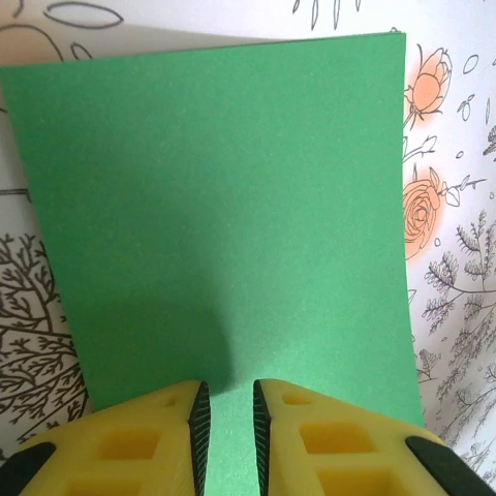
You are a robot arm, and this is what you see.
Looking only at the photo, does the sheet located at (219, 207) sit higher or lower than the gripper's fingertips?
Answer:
Higher
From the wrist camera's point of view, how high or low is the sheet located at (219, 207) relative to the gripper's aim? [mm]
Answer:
Up: 44 mm
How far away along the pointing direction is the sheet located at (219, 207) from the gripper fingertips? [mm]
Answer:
8 mm
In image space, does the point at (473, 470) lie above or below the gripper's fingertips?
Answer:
Below
